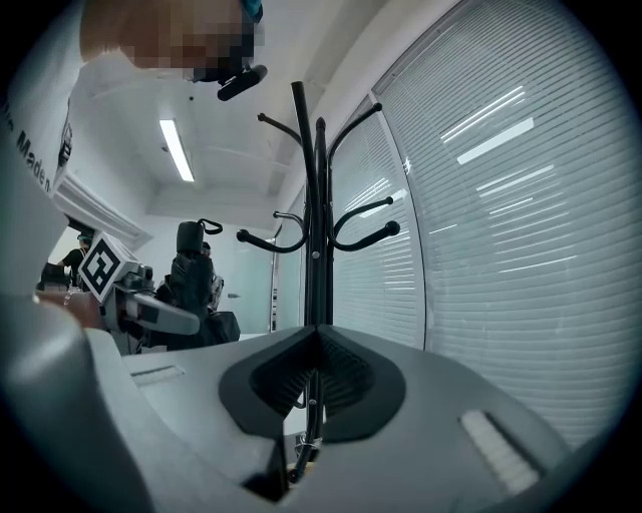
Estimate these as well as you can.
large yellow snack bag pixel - not found
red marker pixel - not visible
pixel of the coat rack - (316, 250)
